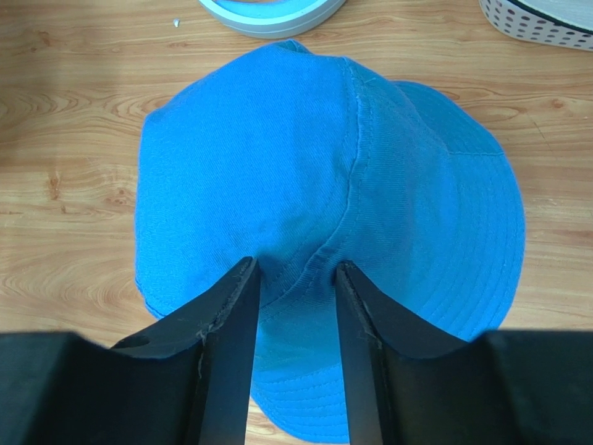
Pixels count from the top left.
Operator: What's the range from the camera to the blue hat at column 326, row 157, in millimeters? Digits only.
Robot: 140
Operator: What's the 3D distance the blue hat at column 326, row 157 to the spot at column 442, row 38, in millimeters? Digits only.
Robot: 298
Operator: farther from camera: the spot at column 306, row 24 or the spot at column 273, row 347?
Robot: spot at column 306, row 24
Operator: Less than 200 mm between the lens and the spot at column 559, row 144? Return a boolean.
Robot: False
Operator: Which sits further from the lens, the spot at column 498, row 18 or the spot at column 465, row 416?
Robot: spot at column 498, row 18
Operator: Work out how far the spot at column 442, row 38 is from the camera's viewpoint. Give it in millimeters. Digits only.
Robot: 366
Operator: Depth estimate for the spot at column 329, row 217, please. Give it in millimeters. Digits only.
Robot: 137
